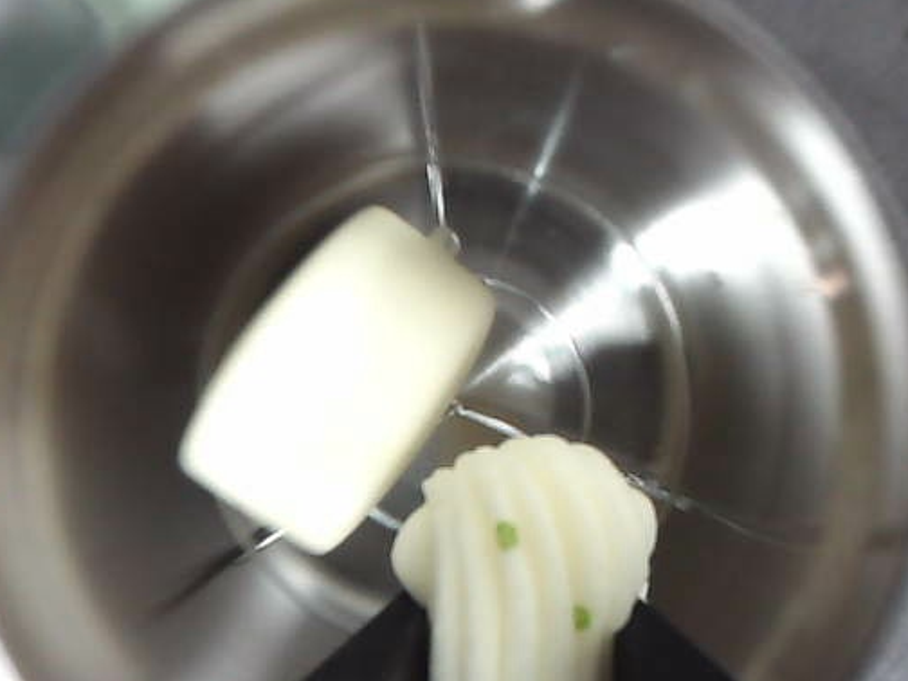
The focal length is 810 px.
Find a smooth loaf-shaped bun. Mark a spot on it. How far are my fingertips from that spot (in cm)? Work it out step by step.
Where the fingertips would meet: at (518, 605), depth ≈ 12.3 cm
Smooth loaf-shaped bun: at (339, 382), depth ≈ 13.7 cm
Ahead = object depth − fingertip depth = 13.7 − 12.3 = 1.4 cm
Right of the fingertips ≈ -3.0 cm
Down from the fingertips ≈ -3.4 cm
Straight-line distance = √(ahead² + right² + down²) = √(1.4² + (-3.0)² + (-3.4)²) = 4.7 cm
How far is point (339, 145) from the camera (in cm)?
15.7
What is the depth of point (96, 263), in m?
0.13
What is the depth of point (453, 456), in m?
0.20
